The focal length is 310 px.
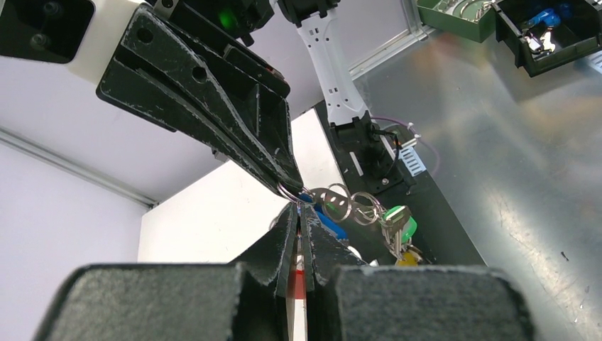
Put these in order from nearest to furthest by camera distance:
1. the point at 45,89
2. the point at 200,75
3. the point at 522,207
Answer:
the point at 200,75 < the point at 522,207 < the point at 45,89

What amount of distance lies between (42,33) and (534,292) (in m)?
0.607

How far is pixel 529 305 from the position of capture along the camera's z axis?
0.442m

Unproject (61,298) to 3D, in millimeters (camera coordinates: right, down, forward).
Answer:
(-26, 13, 32)

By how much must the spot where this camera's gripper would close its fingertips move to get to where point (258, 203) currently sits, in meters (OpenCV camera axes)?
(-0.119, 0.059, 0.654)

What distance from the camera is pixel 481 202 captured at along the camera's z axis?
540mm

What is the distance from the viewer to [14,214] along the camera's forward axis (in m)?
0.713

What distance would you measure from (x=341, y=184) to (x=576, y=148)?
1.388 ft

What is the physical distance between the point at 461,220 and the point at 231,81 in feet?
1.625

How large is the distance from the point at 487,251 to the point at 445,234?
0.068m

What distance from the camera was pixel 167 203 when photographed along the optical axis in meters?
1.004

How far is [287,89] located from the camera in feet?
0.701

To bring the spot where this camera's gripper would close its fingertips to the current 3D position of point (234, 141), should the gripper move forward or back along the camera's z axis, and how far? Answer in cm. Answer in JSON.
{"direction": "forward", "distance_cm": 1.9}

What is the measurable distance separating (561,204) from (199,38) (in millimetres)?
568

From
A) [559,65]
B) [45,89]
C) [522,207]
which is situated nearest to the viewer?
[522,207]

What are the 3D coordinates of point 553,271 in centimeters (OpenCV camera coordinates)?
(36.5, 14.3, 44.7)

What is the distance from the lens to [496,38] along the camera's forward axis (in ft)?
2.196

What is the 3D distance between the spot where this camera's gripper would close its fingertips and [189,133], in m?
0.081

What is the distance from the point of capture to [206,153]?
0.974 meters

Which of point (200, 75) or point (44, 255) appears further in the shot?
point (44, 255)

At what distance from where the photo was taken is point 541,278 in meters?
0.449

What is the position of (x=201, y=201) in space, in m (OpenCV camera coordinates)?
(-0.309, 0.083, 0.923)

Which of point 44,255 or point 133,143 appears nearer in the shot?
point 44,255

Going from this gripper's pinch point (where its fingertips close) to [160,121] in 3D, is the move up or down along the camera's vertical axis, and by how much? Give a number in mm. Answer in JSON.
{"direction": "up", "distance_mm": 49}

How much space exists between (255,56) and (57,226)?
0.868m

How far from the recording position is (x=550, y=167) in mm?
512

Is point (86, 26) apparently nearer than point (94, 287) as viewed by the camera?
No
